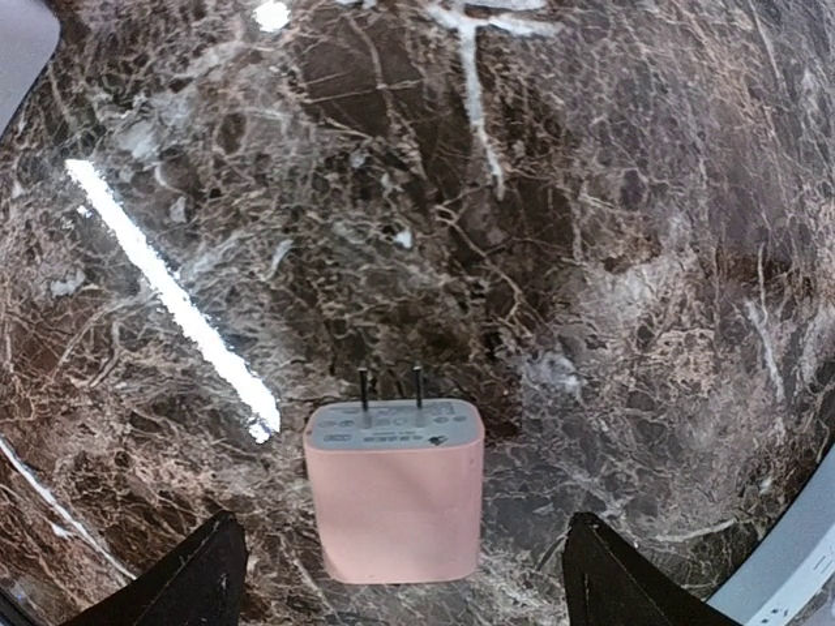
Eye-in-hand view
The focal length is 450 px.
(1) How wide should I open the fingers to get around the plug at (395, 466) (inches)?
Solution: approximately 1.5 inches
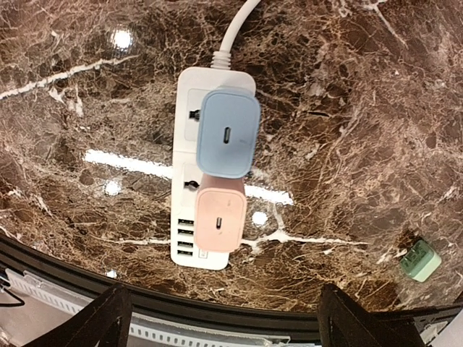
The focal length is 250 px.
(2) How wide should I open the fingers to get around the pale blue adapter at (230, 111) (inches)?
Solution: approximately 1.1 inches
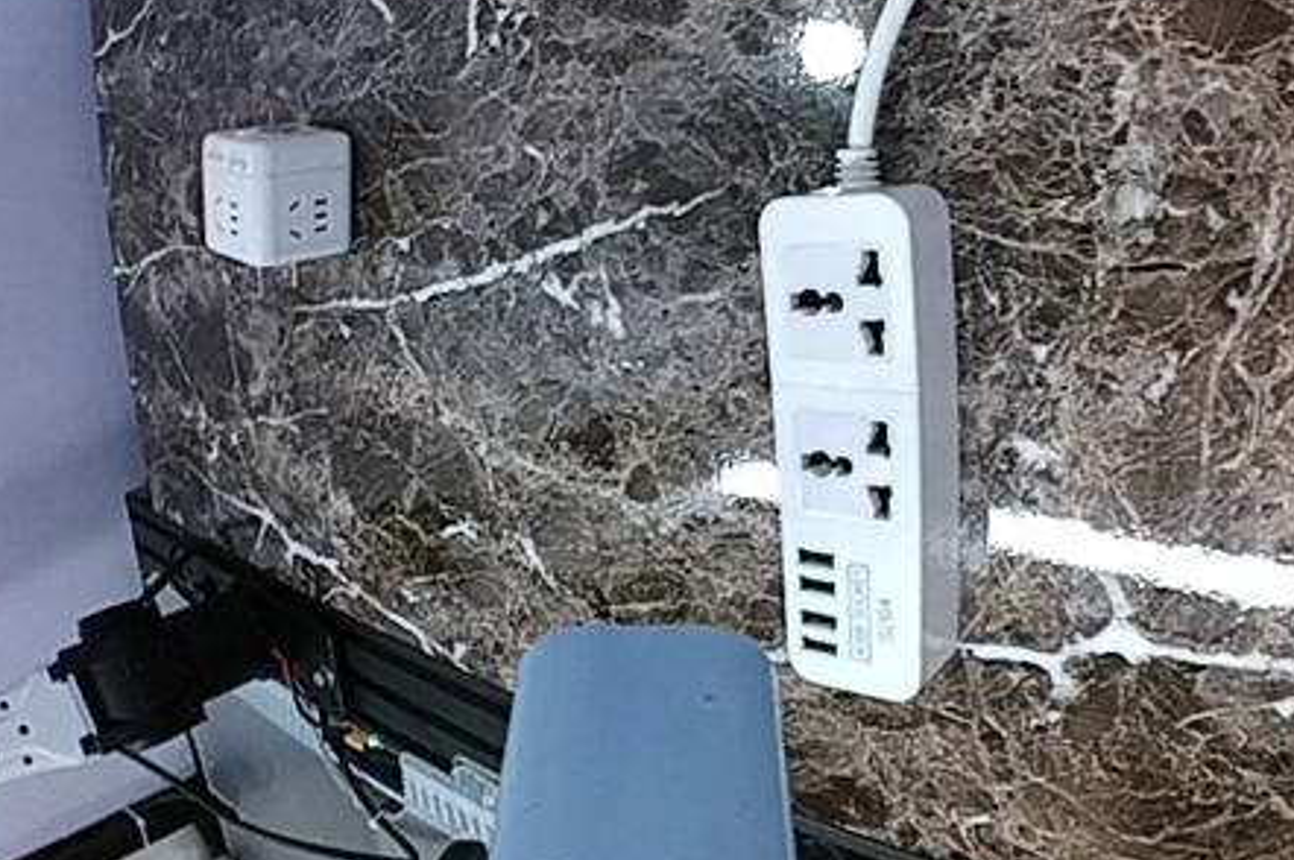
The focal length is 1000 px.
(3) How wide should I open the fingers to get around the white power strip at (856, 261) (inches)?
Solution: approximately 2.1 inches
